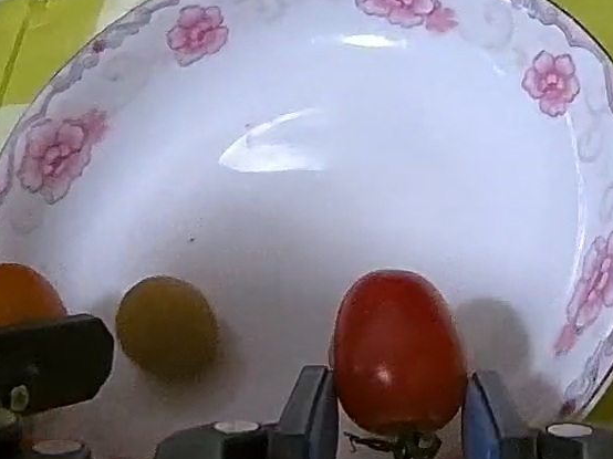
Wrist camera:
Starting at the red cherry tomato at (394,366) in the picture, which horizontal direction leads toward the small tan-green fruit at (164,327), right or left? left
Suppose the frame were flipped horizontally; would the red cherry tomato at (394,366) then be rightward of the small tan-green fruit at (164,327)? no
